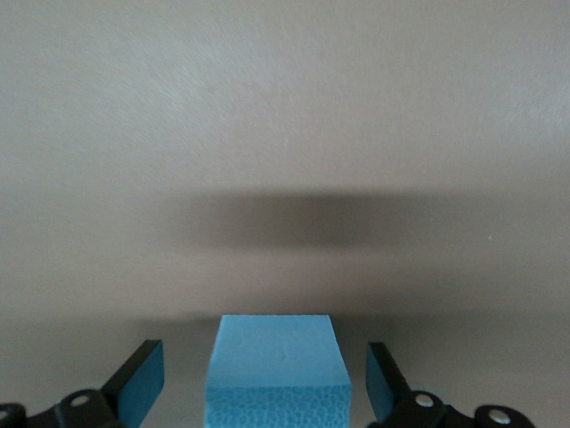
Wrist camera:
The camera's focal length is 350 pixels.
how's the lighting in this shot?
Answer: It's dim and soft, with a blurry dark shadow band across the middle.
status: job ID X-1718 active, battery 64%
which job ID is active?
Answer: The active job ID is X-1718.
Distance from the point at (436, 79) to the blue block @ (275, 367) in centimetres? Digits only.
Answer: 15.4
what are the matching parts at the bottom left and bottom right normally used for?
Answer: Gripping and holding objects
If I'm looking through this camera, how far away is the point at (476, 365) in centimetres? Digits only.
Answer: 20.4
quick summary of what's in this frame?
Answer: A light blue block with a textured front face sits between two black gripper fingers with blue inner pads, against a plain greyish-beige surface.
